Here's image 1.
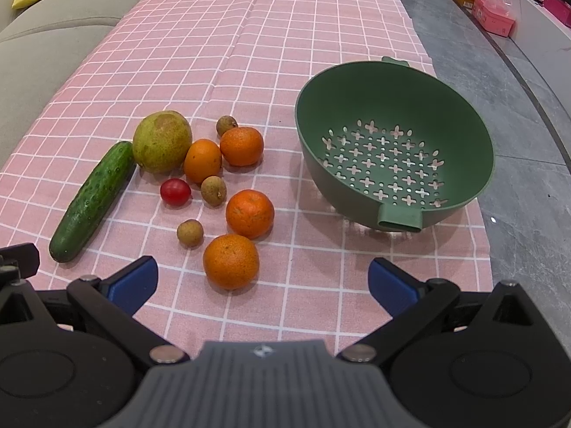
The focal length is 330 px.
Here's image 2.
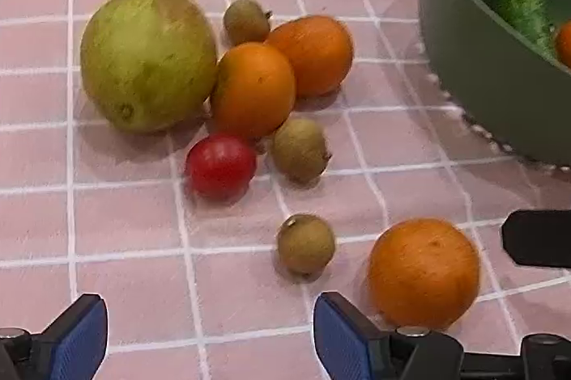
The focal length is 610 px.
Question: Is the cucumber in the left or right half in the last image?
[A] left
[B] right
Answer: B

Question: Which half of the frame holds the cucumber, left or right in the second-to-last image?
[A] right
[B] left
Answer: B

